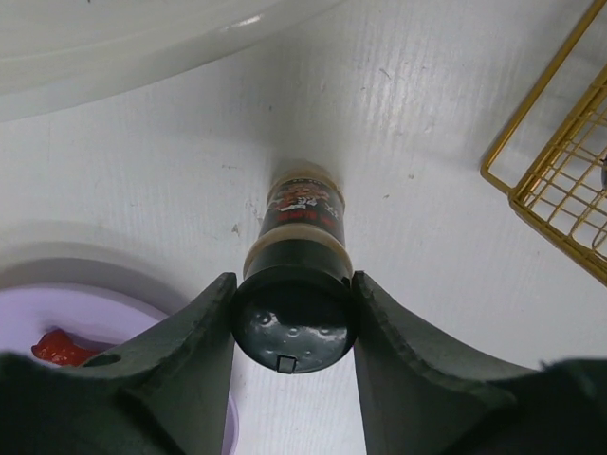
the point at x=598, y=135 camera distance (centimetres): 20.6
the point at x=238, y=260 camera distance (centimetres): 24.3
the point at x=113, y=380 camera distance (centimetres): 4.6
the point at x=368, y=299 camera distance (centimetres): 11.7
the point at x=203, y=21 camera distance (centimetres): 18.8
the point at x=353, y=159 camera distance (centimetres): 21.8
